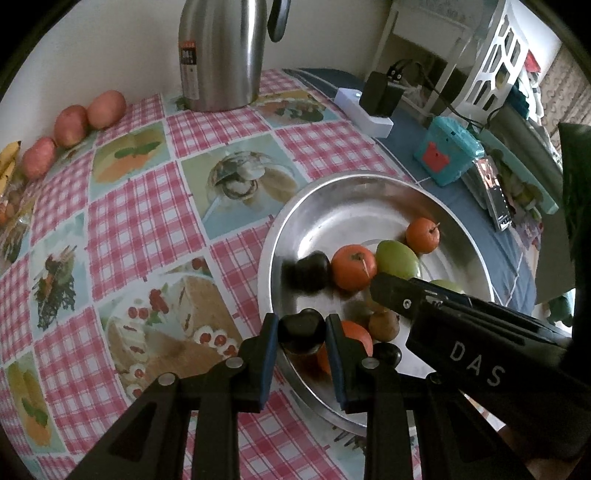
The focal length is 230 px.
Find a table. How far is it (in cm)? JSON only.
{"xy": [147, 229], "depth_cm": 17.3}
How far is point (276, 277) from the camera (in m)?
0.152
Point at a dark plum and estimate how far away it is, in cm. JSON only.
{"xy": [301, 326], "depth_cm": 11.5}
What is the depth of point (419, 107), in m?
0.396
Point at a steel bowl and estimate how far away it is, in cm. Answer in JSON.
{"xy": [288, 229], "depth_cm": 16.5}
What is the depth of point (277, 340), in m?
0.119
